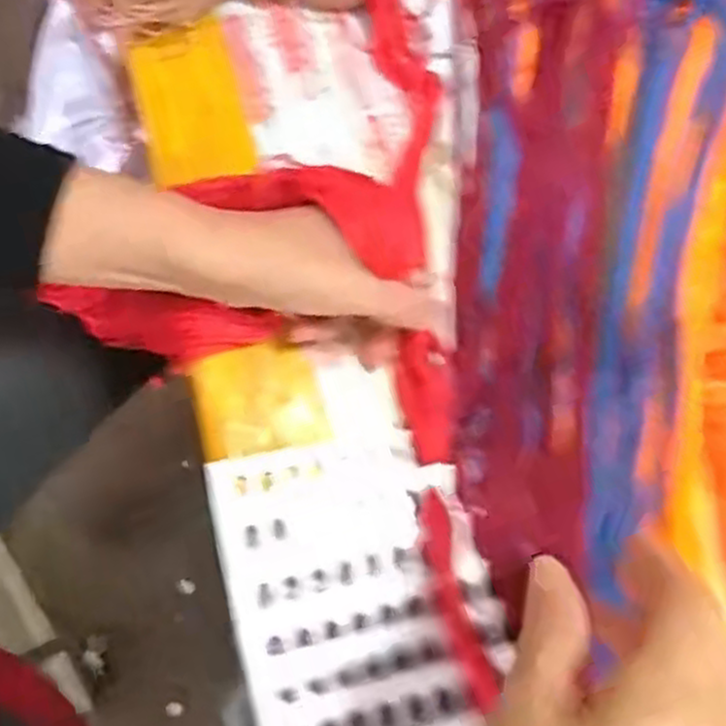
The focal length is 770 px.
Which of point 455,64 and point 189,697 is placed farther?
point 189,697

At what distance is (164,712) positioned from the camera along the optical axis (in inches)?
37.62

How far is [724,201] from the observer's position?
1.481ft

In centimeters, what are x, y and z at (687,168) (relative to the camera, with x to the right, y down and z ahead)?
(17.8, -11.0, 44.4)

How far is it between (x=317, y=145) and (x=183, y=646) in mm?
728

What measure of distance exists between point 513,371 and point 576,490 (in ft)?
0.216

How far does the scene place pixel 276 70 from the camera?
47.1cm

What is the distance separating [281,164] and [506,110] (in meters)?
0.161

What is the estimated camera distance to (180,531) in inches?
39.71

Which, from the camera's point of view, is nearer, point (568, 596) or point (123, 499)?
point (568, 596)

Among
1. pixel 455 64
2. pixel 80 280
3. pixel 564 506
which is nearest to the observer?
pixel 80 280

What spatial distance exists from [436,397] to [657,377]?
112 mm

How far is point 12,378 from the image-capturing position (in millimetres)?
539

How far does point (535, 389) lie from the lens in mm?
435

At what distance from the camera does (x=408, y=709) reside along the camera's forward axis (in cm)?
37.7

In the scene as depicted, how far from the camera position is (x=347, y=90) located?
1.547 feet

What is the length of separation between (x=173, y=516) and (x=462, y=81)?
71.2 cm

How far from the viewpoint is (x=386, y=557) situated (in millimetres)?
397

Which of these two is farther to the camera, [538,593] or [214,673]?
[214,673]

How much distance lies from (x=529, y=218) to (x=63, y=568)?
0.768 metres

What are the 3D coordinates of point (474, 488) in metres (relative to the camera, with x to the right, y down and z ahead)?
(0.054, 0.061, 0.418)

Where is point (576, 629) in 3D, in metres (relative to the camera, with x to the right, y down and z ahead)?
(0.070, 0.088, 0.295)

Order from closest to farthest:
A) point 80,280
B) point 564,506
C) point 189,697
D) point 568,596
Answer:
point 568,596 → point 80,280 → point 564,506 → point 189,697
